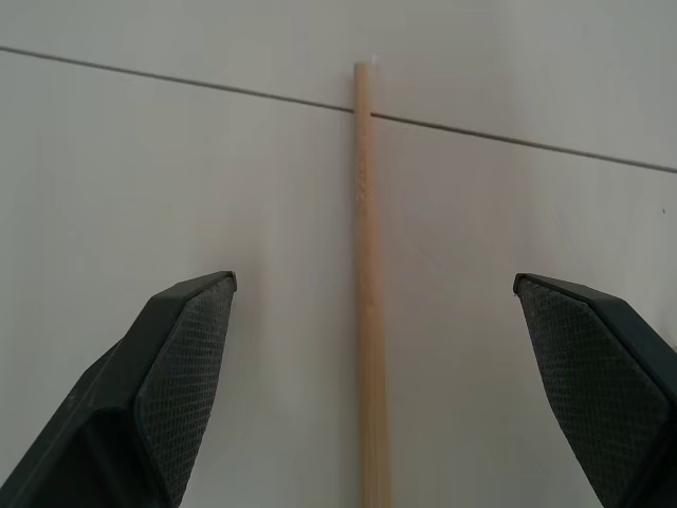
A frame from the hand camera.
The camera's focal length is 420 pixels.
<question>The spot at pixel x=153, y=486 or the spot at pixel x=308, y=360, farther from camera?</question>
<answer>My answer is the spot at pixel x=308, y=360.</answer>
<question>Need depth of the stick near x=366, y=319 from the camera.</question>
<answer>That's 109 millimeters.</answer>
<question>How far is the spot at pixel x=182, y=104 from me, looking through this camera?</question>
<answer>Looks like 128 millimeters.</answer>
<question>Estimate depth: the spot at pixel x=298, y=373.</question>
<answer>103 millimeters, roughly.</answer>
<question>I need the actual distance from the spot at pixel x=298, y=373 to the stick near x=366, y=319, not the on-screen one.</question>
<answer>22 millimeters or so.</answer>
